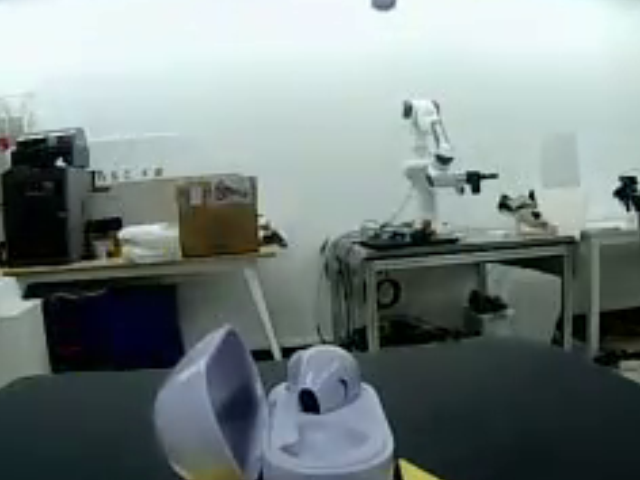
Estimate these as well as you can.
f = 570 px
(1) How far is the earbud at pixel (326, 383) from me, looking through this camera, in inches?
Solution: The camera is separated from the earbud at pixel (326, 383) by 4.3 inches.
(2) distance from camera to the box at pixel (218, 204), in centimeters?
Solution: Looking through the camera, the box at pixel (218, 204) is about 243.8 centimeters away.
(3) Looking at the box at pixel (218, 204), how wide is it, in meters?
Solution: The span of the box at pixel (218, 204) from edge to edge is 0.332 meters.
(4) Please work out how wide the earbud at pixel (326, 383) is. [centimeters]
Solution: To grasp the earbud at pixel (326, 383), the gripper must open about 1.4 centimeters.
